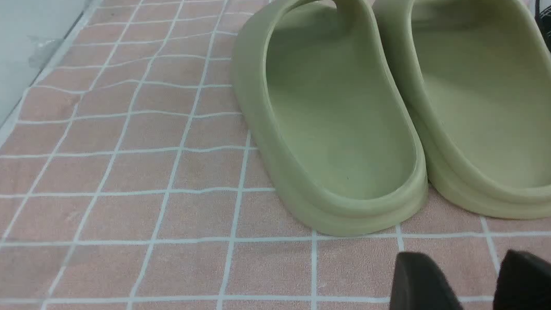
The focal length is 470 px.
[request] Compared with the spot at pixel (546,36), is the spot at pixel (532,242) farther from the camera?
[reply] Nope
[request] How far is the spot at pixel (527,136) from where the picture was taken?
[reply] It's 283mm away.
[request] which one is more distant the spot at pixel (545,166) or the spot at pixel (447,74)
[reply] The spot at pixel (447,74) is deeper.
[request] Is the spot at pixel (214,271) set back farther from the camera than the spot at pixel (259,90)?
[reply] Nope
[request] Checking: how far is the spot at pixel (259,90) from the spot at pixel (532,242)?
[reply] About 181mm apart.
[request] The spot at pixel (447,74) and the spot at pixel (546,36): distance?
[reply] Approximately 72mm.
